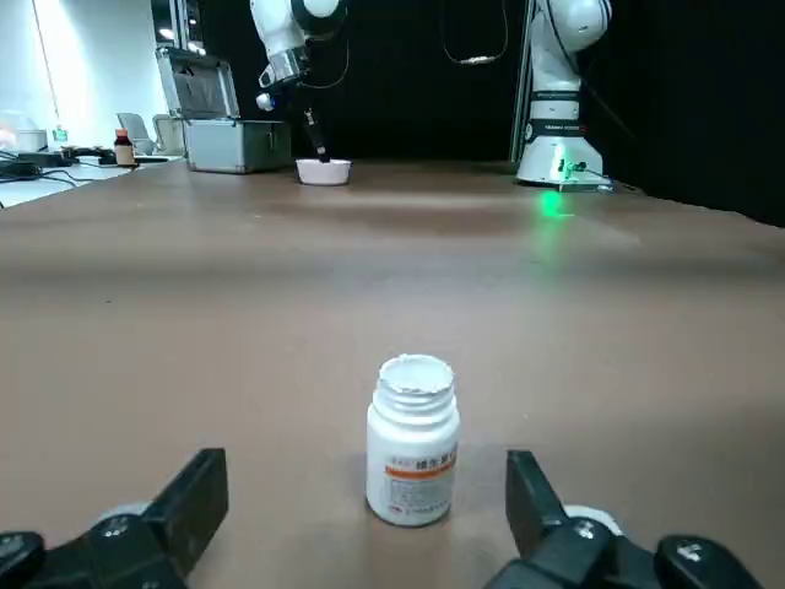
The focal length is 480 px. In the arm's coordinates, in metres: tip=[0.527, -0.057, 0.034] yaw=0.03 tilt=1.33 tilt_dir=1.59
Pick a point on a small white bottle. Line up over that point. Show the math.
Small white bottle: pixel (412, 411)
Where the gripper would land: (370, 537)
Gap right in the image ≈ 0.014 m
Gap up in the image ≈ 0.010 m
Image right, in the arm's axes = (cos(yaw), sin(yaw)) = (cos(0.03), sin(0.03)) = (1.000, 0.030)
Image up, in the arm's axes = (-sin(yaw), cos(yaw)) = (-0.030, 1.000)
Move = gap right × image right + gap up × image up = 0.014 × (1.000, 0.030) + 0.010 × (-0.030, 1.000) = (0.014, 0.010) m
Goal = tip + move = (0.527, -0.057) + (0.014, 0.010) = (0.541, -0.047) m
Distance to move = √(0.014² + 0.010²) = 0.017 m
Lined up already (within 0.02 m)? 0.017 < 0.02, so yes
